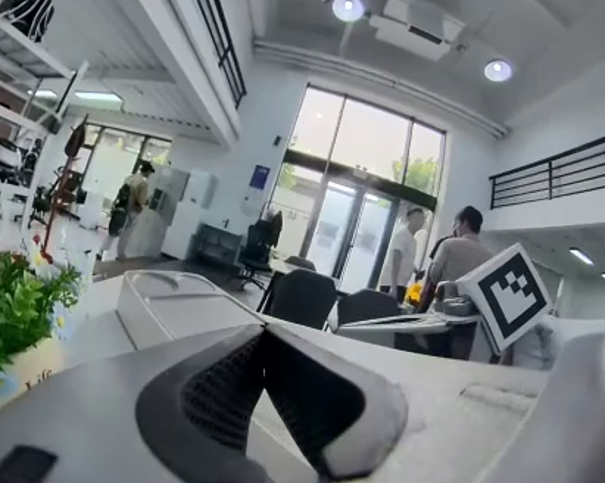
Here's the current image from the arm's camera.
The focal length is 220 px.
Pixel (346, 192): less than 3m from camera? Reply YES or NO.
NO
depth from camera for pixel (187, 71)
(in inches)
67.5in
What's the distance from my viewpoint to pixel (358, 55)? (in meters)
3.654m
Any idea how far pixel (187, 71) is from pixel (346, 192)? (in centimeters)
343.1cm
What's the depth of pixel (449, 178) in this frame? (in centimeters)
433.7cm
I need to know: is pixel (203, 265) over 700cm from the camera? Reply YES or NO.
NO
